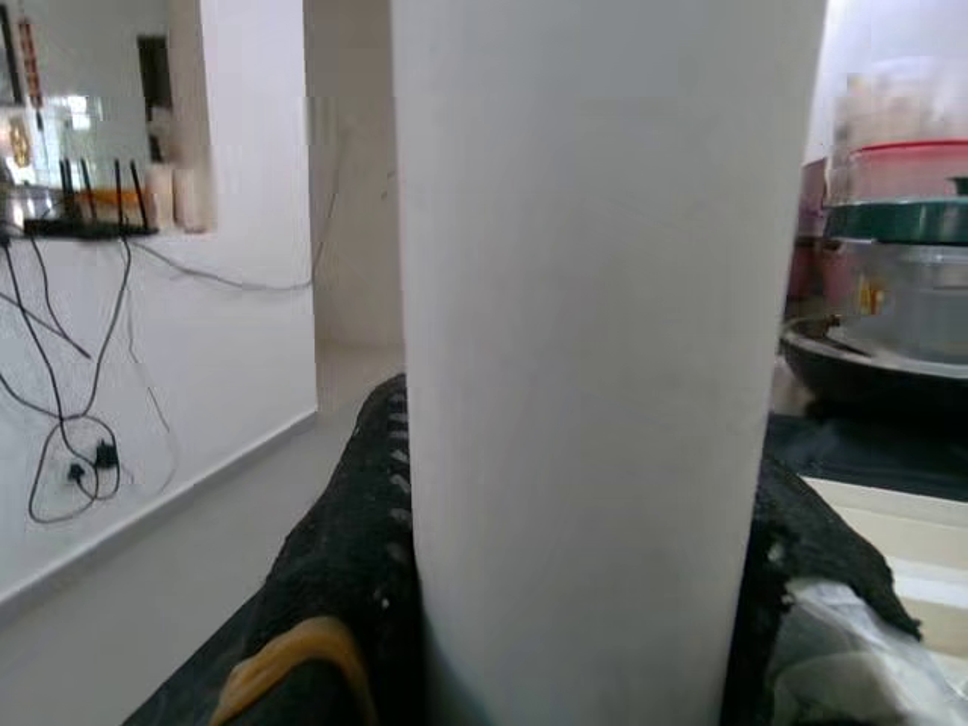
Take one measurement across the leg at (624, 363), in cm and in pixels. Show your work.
Actual span ~ 3.5 cm
Edge pixels: (406, 363), (772, 363)
Span in pixels = 772 - 406 = 366 px
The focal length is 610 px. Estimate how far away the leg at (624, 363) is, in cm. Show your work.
Distance from the camera = focal length * actual span / span in pixels = 610 * 3.5 / 366 = 5.8 cm
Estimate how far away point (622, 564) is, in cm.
5.4
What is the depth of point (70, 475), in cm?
123.5
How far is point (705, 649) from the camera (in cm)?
5.9
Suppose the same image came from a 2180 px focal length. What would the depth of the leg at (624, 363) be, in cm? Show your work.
Distance from the camera = focal length * actual span / span in pixels = 2180 * 3.5 / 366 = 20.8 cm
